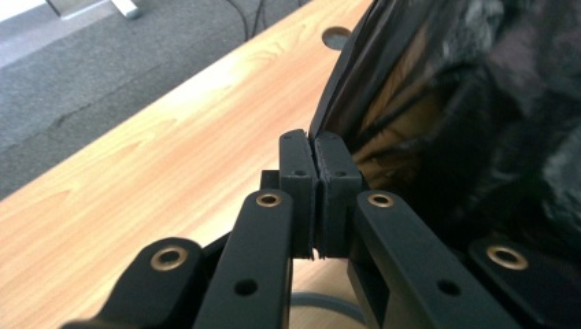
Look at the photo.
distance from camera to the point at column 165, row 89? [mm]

1175 mm or so.

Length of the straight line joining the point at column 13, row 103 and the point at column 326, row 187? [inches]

The distance is about 59.9 in.

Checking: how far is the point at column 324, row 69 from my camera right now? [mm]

Its depth is about 416 mm.

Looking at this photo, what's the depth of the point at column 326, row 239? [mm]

The depth is 92 mm.

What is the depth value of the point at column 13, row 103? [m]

Roughly 1.134 m.

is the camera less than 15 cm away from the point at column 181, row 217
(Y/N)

N

